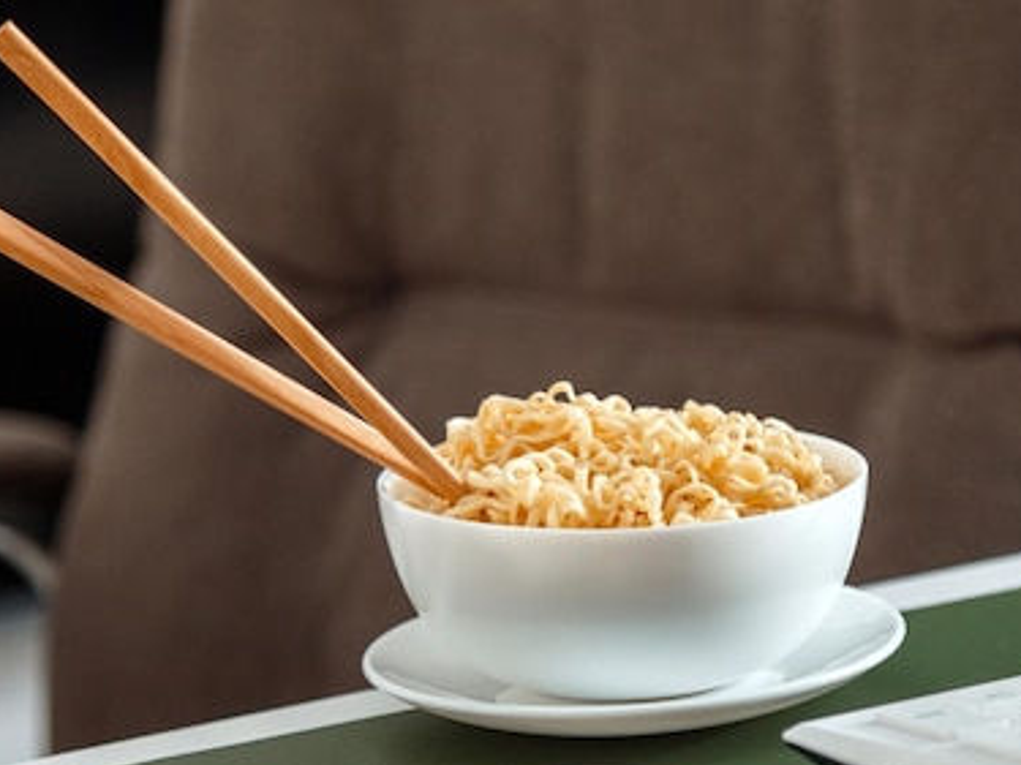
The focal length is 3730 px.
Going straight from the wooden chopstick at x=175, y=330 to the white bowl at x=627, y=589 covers 0.137 meters.
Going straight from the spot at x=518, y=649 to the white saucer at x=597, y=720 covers 0.028 meters.
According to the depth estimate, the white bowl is 0.983 meters from the camera.
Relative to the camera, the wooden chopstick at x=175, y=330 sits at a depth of 0.958 meters.
